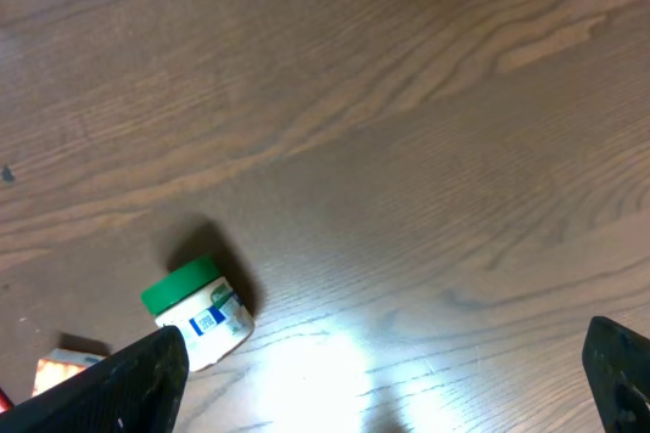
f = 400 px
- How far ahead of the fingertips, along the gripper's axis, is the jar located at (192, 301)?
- About 19.1 centimetres
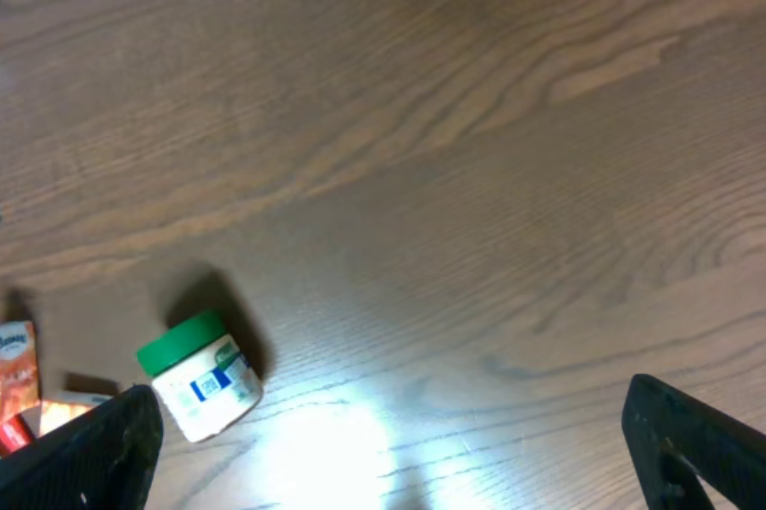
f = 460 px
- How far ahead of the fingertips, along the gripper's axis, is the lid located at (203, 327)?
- About 22.1 centimetres
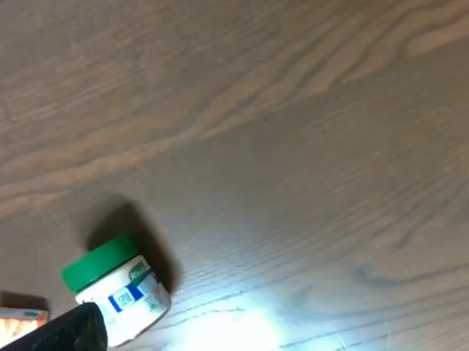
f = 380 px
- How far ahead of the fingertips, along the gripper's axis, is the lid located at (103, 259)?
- About 20.6 centimetres
